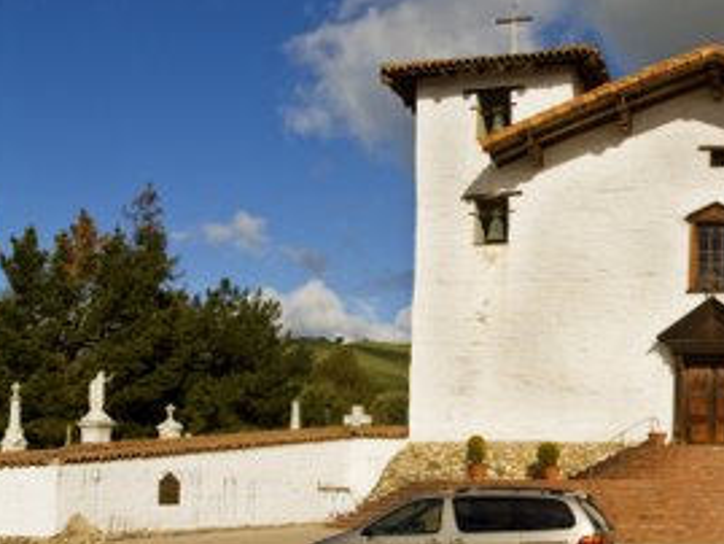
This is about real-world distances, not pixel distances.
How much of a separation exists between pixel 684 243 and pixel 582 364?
3.85 meters

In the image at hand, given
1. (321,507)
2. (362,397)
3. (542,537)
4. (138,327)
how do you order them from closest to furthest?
(542,537), (321,507), (138,327), (362,397)

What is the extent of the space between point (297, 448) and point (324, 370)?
150ft

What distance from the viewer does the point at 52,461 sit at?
89.3 ft

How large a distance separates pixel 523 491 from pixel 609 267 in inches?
725

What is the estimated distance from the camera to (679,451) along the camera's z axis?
31.2m

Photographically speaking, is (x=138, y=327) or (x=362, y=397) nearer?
(x=138, y=327)

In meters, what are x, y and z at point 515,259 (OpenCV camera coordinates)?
(3.79, -0.30, 36.40)

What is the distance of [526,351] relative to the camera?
117 ft

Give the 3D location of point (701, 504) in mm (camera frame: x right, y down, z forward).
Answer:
(6452, 4454, 27722)

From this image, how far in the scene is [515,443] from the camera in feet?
116

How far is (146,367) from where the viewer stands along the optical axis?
154ft

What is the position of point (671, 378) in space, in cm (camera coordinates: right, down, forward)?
(730, 252, 3446)

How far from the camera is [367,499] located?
34.6 metres

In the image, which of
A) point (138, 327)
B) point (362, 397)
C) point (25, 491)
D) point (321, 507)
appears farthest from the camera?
point (362, 397)

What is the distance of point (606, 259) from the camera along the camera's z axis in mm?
35665

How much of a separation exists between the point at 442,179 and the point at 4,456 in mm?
13967

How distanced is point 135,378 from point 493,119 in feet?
49.8

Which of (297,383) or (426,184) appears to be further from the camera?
(297,383)

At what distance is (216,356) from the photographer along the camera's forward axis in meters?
48.0

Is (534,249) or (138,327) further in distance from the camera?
(138,327)

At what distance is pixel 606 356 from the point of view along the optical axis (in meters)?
35.1

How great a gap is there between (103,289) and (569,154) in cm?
1694
